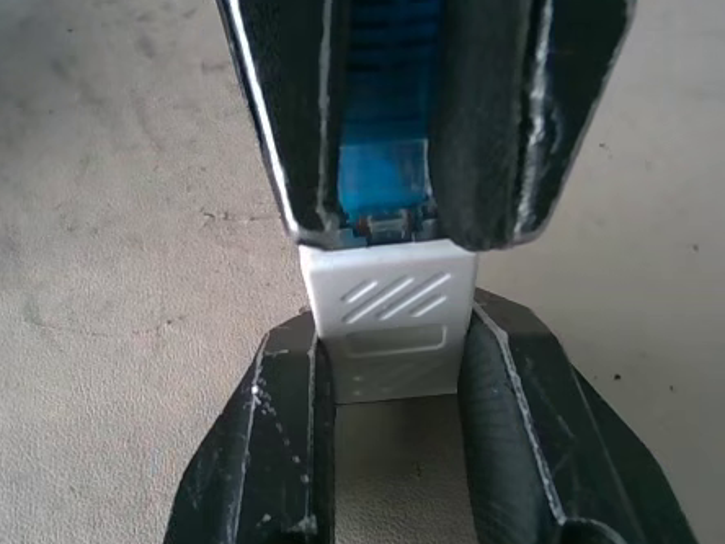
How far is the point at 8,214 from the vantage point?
0.389 ft

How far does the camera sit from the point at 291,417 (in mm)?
68

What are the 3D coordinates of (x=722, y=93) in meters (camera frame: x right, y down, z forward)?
(0.072, -0.036, 0.133)

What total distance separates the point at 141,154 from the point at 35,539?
72 millimetres

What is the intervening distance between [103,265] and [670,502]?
9.3 centimetres

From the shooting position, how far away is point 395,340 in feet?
0.28

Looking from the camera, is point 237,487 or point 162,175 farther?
point 162,175

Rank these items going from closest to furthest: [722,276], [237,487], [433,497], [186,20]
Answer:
[237,487]
[433,497]
[722,276]
[186,20]

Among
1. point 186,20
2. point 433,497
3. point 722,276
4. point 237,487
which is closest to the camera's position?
point 237,487

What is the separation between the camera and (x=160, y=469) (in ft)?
0.30

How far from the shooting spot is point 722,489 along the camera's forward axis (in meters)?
0.09

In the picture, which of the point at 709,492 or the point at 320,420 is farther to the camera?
the point at 709,492

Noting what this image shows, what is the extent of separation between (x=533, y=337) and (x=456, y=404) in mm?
23

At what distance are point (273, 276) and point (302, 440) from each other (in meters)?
0.05

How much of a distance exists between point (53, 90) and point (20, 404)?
7.2 centimetres

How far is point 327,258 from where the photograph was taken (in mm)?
74

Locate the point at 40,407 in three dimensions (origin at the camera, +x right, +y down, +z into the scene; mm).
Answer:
(-51, 21, 98)

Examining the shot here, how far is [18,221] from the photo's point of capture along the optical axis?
0.12 m

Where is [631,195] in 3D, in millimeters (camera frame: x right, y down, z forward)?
(49, -14, 120)

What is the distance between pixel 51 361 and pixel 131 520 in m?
0.03

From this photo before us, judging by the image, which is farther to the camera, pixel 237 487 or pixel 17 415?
pixel 17 415

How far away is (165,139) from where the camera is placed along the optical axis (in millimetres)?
128

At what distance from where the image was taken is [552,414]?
0.214 feet
